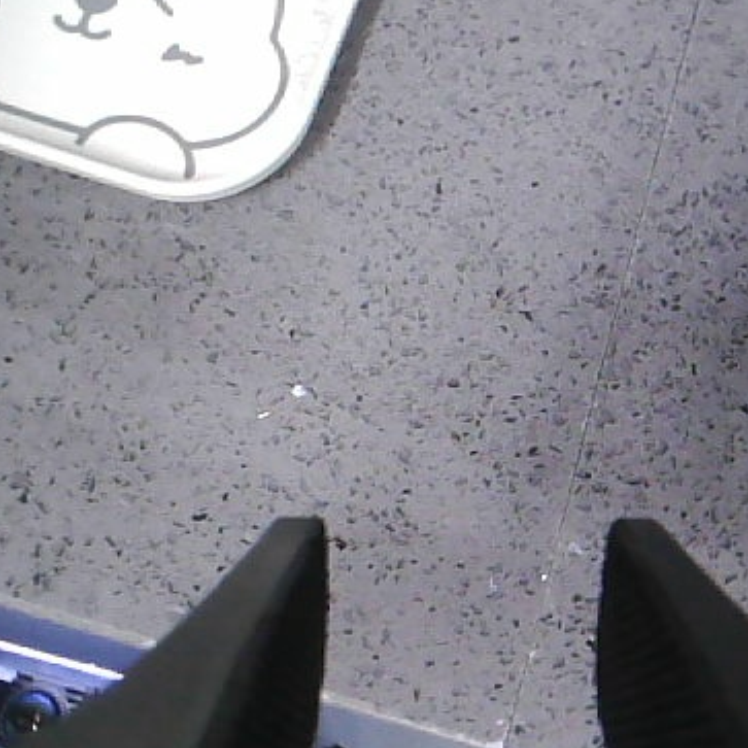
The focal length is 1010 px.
What about the bear, within 40 centimeters of the jaw tips? Write 1 for yes and 0 for no. 1
